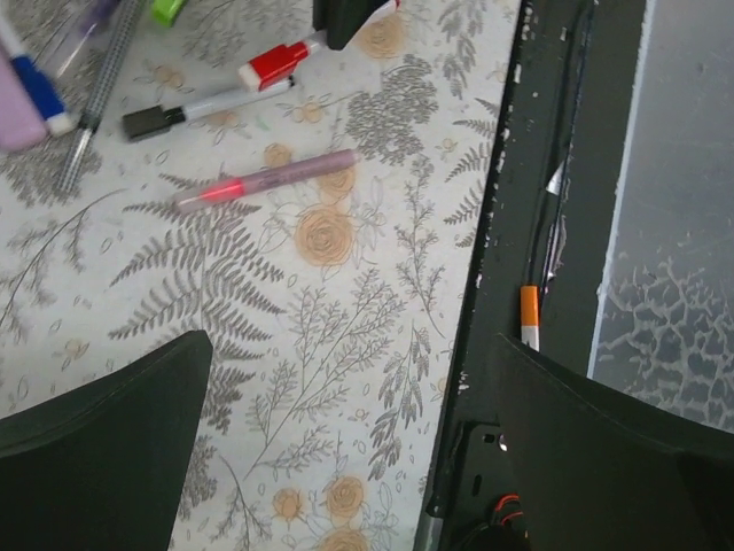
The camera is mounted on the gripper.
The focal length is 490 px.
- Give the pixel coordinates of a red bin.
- I can't see the red bin here.
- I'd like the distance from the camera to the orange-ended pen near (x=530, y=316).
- Its depth is about 37.5 cm.
